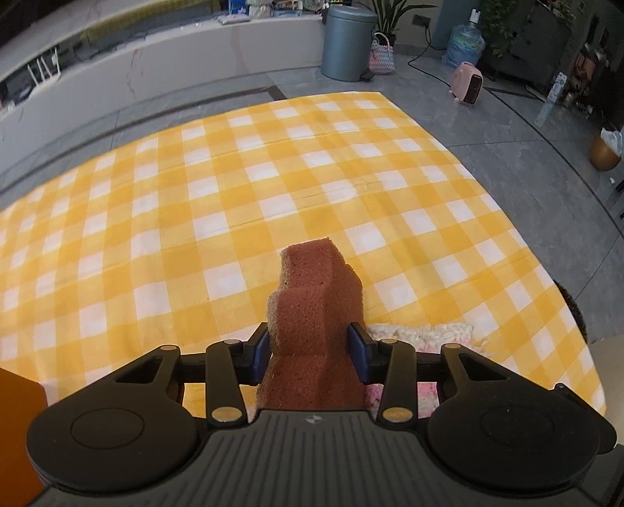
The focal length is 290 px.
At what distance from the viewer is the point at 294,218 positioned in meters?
0.254

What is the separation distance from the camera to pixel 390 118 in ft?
1.199

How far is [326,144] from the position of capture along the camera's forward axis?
1.035 feet

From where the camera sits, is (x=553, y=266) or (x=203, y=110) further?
(x=203, y=110)

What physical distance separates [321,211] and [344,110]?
0.650 ft

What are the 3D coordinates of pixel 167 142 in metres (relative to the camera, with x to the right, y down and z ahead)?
(-0.182, -0.146, 0.308)

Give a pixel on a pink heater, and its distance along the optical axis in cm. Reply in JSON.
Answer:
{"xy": [468, 84], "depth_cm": 120.8}

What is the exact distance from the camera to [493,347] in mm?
204

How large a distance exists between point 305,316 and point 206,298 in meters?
0.118

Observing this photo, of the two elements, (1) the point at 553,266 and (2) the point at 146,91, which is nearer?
(1) the point at 553,266

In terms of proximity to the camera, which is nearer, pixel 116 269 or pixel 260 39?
pixel 116 269

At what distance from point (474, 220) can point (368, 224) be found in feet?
0.409

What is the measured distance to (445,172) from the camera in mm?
311

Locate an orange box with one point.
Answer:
(16, 429)

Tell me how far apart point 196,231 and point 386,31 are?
1813 mm

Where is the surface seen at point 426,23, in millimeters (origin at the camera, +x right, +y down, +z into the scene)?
(846, -1771, 1507)

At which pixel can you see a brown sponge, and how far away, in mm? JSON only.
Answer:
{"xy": [316, 312], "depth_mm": 121}

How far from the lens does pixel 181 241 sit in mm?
233

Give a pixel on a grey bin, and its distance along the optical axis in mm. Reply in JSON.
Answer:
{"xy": [347, 43], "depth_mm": 1120}

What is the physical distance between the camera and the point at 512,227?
0.279 m

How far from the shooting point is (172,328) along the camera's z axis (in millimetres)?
194
